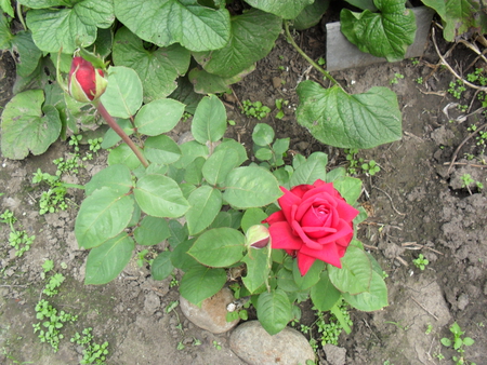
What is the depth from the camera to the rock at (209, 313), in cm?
78.7
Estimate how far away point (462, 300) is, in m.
0.86
